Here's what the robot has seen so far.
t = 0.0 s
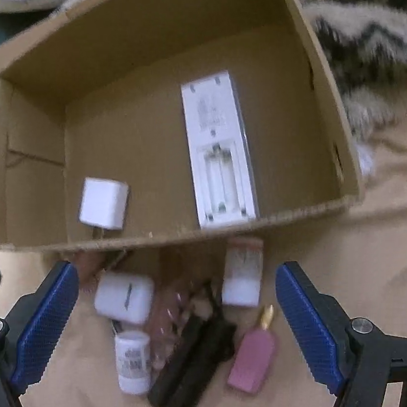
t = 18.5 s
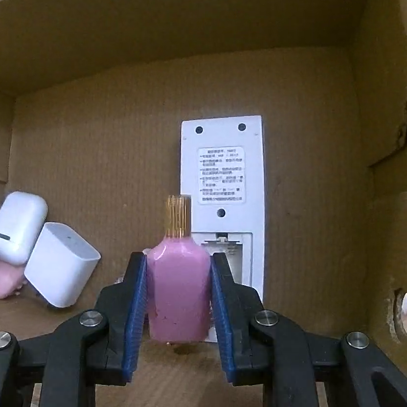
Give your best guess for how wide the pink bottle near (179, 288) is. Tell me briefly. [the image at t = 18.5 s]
About 2.4 centimetres across.

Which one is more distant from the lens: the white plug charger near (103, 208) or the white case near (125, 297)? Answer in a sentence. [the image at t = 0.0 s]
The white plug charger is the more distant one.

